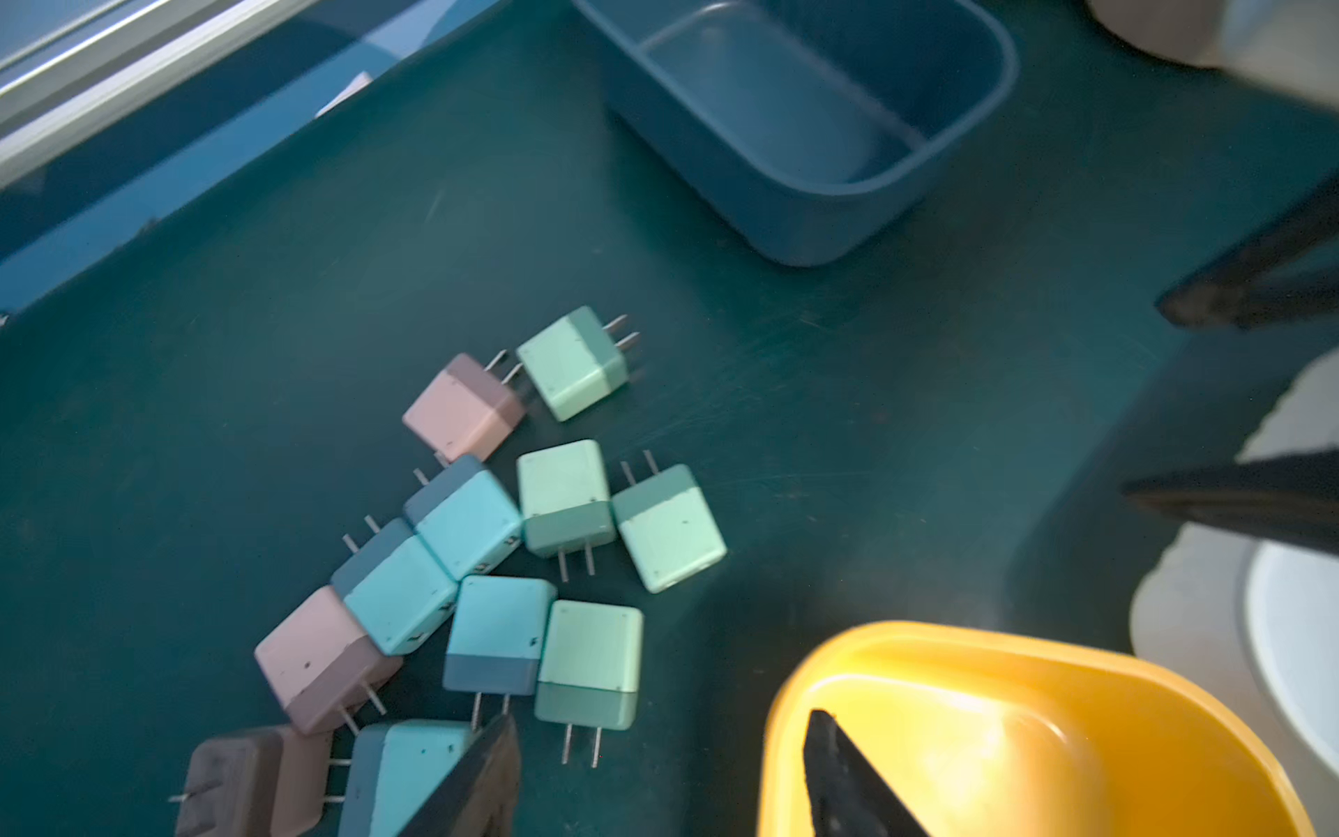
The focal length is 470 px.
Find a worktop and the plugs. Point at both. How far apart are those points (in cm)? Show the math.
Worktop: pixel (870, 435), depth ≈ 24.3 cm
Plugs: pixel (466, 517), depth ≈ 21.2 cm
Offset across the image ≈ 19.9 cm
Depth offset = 24.3 - 21.2 = 3.1 cm
Total distance = √(offset across the image² + depth offset²) = √(19.9² + 3.1²) = 20.1 cm
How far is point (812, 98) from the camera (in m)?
0.312
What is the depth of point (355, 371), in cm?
26.5
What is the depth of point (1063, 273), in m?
0.268
